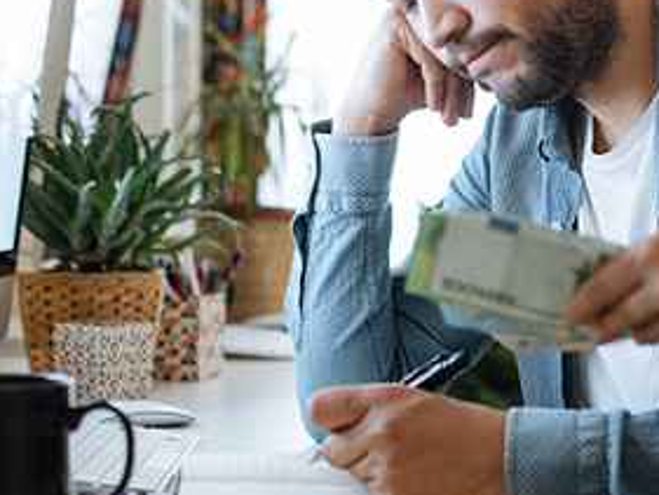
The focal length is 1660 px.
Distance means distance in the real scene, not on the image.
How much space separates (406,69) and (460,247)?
32.2 inches

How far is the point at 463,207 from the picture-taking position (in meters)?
1.72

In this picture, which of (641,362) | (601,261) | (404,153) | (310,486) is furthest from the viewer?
(404,153)

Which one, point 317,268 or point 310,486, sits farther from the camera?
point 317,268

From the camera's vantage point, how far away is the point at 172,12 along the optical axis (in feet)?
11.0

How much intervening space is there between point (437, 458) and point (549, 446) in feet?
0.24

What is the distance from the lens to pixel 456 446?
1.08m

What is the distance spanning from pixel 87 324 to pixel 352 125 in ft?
1.12

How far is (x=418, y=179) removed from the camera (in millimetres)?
4364

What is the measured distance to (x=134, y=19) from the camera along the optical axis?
9.29ft

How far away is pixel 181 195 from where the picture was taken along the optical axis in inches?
73.9

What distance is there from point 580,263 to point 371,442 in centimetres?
30

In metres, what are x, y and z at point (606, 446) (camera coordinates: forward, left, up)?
(1.06, -0.18, -0.13)

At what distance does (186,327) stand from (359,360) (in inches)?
20.8

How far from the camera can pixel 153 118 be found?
3.28 metres

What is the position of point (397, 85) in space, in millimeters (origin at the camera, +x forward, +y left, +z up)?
(1657, -68, 161)

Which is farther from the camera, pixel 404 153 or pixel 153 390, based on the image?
pixel 404 153

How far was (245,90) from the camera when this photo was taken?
396 cm

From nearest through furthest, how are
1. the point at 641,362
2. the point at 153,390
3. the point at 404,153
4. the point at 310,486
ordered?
the point at 310,486 < the point at 641,362 < the point at 153,390 < the point at 404,153

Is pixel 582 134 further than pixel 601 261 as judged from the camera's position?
Yes

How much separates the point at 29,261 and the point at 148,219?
826mm

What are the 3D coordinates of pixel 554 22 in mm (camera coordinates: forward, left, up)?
(1446, -197, 198)

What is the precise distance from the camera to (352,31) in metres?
4.43
